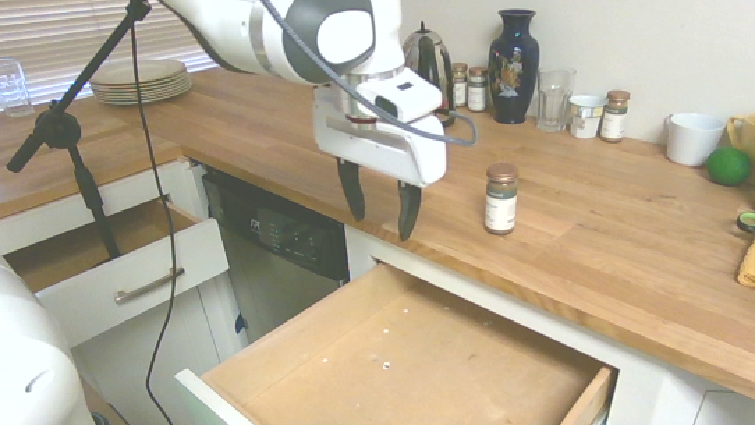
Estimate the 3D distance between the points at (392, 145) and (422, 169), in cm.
5.1
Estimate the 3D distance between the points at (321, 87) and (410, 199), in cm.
18.6
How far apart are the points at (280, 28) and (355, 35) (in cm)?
7.1
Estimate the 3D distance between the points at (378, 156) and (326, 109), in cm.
9.4
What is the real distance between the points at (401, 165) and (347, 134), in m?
0.091
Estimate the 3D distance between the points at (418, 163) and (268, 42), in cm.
20.3
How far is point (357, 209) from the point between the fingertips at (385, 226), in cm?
4.6
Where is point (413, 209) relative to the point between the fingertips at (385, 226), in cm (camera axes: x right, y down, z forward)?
3.9, -1.9, -5.5
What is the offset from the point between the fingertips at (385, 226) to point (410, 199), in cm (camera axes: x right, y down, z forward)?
3.6, -2.9, -7.2
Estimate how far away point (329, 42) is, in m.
0.499
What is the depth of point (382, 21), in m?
0.561
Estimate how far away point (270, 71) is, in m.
0.536
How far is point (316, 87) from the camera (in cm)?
69.6
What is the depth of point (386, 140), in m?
0.638
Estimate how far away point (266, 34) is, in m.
0.498
